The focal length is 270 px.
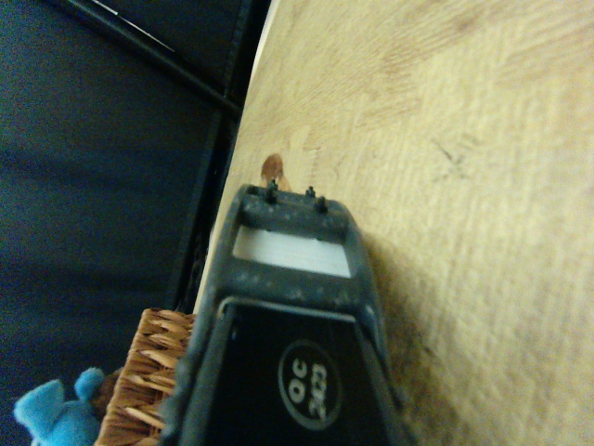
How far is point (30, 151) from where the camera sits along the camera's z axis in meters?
0.490

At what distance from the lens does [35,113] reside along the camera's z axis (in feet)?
1.606

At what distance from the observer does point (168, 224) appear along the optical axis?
60.2 cm

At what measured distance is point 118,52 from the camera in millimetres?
537

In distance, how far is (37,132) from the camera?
49.3 cm

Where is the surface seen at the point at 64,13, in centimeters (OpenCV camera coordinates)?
(-39.3, -35.2, 49.2)

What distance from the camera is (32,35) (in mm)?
475

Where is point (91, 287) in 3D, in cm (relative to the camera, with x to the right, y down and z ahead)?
(-36.7, 17.3, 54.0)

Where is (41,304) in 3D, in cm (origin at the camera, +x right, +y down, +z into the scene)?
(-44.1, 19.5, 50.5)

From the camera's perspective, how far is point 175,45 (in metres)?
0.581

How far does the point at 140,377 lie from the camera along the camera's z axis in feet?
0.510

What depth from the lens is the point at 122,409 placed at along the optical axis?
132 mm
